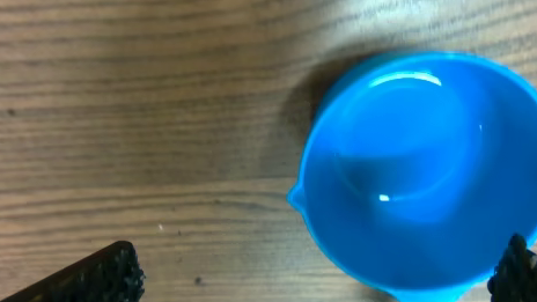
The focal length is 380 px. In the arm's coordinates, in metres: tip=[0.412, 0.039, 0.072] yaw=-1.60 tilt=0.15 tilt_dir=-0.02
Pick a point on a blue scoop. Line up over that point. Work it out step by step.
Blue scoop: pixel (436, 174)
Going straight down, the gripper lands at: (322, 188)
Gap right in the image ≈ 0.052 m
Gap up in the image ≈ -0.009 m (measured in the arm's xy plane; from this camera angle, the point appears above the landing spot)
Image right, in the arm's axes = (cos(yaw), sin(yaw)) = (cos(-1.60), sin(-1.60)) = (-0.029, -1.000)
Image up, in the arm's axes = (-sin(yaw), cos(yaw)) = (1.000, -0.029)
Move = gap right × image right + gap up × image up = 0.052 × (-0.029, -1.000) + (-0.009) × (1.000, -0.029) = (-0.011, -0.052) m
New position = tip + move = (0.412, 0.039) + (-0.011, -0.052) = (0.401, -0.013) m
Distance to move = √((-0.011)² + (-0.052)²) = 0.053 m
Lined up to begin with (within 0.02 m)? 0.053 ≥ 0.02, so no
